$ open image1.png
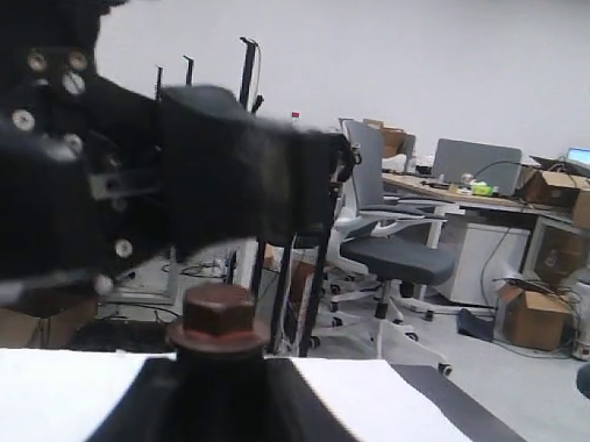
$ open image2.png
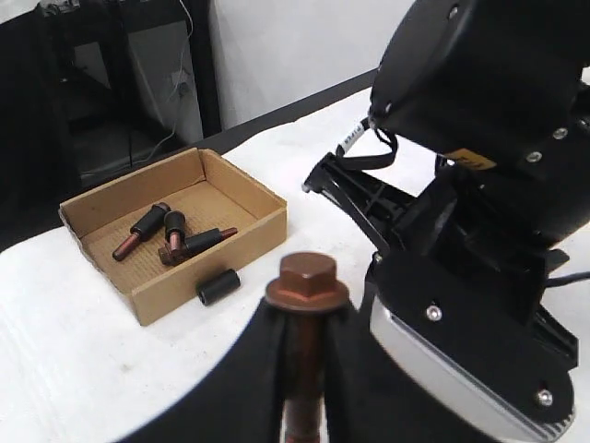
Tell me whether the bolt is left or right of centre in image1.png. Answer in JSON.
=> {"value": "left"}
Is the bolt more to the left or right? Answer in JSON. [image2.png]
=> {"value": "right"}
